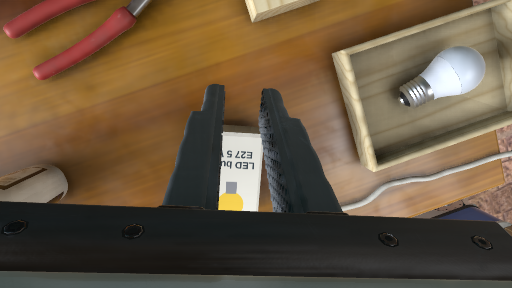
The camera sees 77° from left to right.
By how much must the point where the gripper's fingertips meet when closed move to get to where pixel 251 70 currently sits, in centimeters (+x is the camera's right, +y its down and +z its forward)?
(0.4, -4.6, 10.6)

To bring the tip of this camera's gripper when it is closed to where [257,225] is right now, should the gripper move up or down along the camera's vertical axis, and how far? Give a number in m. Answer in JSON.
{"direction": "down", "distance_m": 0.045}

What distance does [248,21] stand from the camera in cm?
30.4

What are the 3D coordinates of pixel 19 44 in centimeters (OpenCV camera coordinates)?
(-21.2, -8.9, 28.9)

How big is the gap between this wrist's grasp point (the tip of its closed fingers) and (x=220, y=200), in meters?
0.107

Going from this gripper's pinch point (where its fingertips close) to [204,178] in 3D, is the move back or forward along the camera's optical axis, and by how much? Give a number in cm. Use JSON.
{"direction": "back", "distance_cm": 9.8}

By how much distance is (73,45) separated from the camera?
0.284m

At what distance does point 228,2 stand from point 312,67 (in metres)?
0.100

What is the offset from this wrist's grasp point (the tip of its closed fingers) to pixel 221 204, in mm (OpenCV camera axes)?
(-21, 78, 75)

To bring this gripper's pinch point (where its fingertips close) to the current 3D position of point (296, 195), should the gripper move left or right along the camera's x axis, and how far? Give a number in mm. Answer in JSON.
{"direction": "right", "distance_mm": 22}

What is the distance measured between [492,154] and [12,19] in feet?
1.602

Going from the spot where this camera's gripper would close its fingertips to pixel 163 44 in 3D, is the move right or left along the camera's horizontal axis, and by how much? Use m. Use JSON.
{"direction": "left", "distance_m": 0.077}

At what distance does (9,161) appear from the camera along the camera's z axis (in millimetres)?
306

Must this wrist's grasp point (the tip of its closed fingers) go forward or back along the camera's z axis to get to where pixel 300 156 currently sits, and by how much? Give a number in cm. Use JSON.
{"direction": "back", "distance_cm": 7.8}

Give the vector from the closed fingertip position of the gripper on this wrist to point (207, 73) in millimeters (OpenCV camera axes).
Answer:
(-38, -42, 103)

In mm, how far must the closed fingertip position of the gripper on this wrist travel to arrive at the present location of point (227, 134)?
69

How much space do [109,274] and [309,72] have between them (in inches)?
11.29

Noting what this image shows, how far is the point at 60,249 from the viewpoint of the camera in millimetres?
64

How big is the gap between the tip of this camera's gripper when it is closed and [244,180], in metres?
0.093

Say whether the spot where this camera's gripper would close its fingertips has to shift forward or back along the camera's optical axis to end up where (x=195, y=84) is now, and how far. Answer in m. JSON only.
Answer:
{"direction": "forward", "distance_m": 0.103}
